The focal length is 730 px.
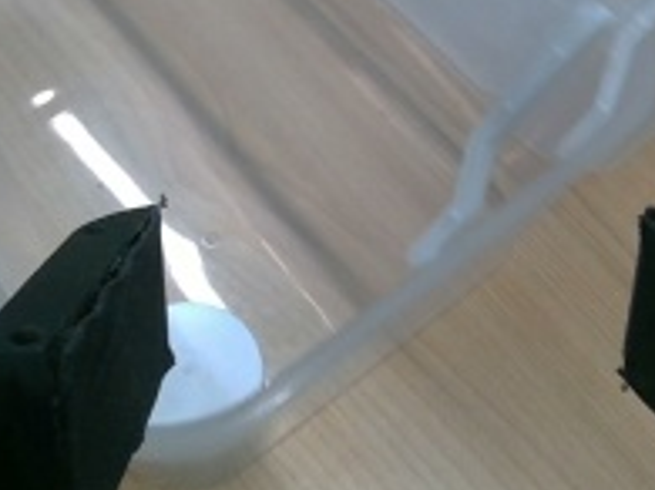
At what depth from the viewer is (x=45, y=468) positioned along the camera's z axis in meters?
0.07

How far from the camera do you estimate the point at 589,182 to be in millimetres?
307

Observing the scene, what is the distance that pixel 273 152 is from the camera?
296 millimetres

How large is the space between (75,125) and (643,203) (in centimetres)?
23.7

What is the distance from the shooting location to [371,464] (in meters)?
0.25

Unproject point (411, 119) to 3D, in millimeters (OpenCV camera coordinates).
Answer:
(36, -54, 312)

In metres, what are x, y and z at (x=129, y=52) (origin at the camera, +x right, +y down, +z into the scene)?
(-0.085, -0.083, 0.311)

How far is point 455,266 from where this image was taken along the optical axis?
28.0 centimetres

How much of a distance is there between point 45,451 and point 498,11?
1.072ft

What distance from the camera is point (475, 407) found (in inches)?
10.18

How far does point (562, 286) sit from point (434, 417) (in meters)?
0.07

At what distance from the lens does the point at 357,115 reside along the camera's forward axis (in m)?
0.31

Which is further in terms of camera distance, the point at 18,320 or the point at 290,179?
the point at 290,179

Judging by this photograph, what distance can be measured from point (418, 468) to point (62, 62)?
21.5 centimetres

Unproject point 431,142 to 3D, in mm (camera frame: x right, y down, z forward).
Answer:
(44, -44, 308)

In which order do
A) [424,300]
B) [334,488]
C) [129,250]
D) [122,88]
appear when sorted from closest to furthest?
1. [129,250]
2. [334,488]
3. [424,300]
4. [122,88]

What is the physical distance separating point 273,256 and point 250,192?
0.03m

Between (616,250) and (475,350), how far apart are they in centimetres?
7.7

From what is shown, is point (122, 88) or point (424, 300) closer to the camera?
point (424, 300)

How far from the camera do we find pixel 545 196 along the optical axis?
11.73 inches

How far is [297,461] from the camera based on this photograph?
0.801ft

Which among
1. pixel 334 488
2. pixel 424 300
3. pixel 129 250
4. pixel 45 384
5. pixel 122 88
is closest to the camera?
pixel 45 384
